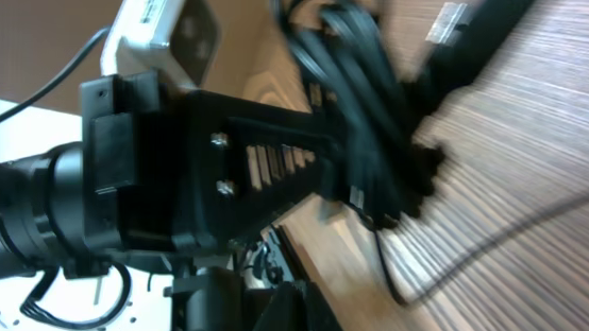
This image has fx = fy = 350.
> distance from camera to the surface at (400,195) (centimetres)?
13.1 centimetres
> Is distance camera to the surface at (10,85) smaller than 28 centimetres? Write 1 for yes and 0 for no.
0
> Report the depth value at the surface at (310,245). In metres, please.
0.458 metres
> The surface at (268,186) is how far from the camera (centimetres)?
14.4 centimetres
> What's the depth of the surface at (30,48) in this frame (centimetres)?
65.0 centimetres
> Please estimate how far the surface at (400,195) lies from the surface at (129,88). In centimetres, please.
11.1 centimetres
